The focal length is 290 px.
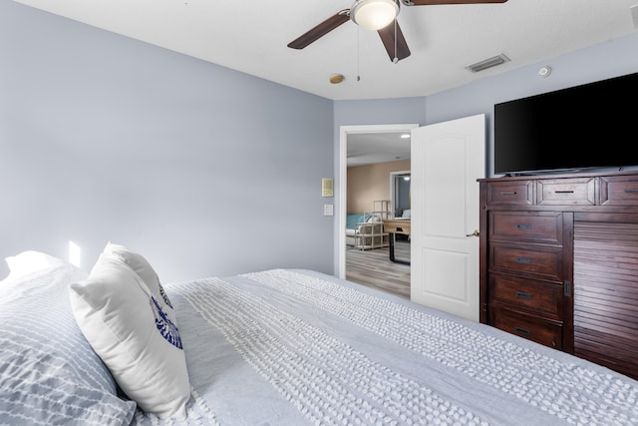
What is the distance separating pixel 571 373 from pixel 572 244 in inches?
56.6

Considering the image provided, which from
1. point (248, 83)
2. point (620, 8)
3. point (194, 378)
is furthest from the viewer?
point (248, 83)

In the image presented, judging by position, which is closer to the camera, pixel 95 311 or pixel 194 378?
pixel 95 311

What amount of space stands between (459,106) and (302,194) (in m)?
1.91

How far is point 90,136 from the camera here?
2010 mm

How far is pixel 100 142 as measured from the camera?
204cm

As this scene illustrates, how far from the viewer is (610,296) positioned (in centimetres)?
175

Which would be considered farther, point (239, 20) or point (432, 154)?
point (432, 154)

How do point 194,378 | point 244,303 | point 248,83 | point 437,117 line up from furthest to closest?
point 437,117 > point 248,83 > point 244,303 > point 194,378

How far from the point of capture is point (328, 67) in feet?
8.52

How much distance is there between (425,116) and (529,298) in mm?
2190

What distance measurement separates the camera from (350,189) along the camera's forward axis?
33.6 ft

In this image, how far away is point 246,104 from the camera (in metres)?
2.75

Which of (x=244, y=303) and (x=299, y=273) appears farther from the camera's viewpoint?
(x=299, y=273)

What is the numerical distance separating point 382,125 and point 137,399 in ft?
10.8

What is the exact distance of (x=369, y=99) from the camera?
3.40m

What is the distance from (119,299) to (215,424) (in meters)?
0.37

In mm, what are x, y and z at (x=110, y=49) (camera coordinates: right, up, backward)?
(-1493, 1169, -2088)

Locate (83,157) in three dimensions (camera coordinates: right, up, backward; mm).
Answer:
(-1600, 379, -1981)

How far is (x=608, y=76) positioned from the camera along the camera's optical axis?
2225 millimetres

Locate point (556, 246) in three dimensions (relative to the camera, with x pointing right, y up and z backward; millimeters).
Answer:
(1612, -230, -1979)

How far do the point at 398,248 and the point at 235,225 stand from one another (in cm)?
565

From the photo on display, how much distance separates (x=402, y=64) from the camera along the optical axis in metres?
2.55
